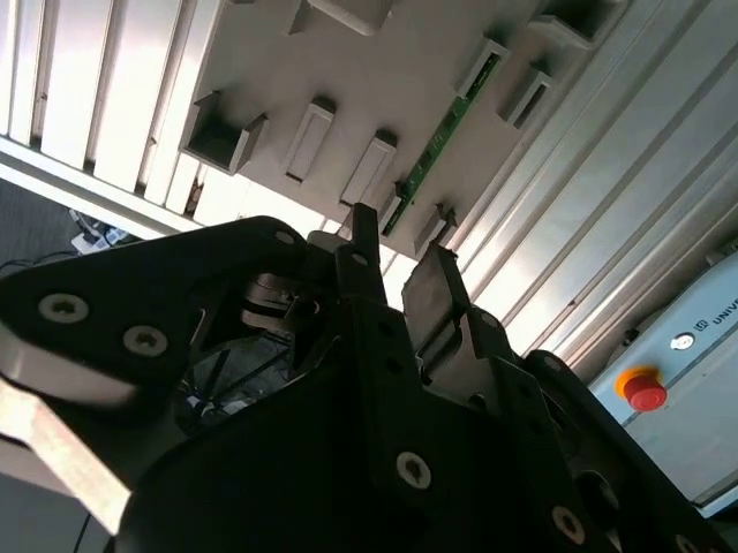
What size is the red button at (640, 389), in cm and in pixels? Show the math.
Real span ≈ 3.0 cm
Endpoints: (631, 379), (658, 408)
Span in pixels = √((658 - 631)² + (408 - 379)²) = 40 px
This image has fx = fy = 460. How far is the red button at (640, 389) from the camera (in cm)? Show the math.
Distance = focal length × real span / span in pixels = 460 × 3.0 / 40 = 34.5 cm
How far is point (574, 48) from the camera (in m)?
0.284
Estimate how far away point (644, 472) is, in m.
0.094
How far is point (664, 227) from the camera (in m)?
0.346
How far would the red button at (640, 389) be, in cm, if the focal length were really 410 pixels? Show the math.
Distance = focal length × real span / span in pixels = 410 × 3.0 / 40 = 30.8 cm
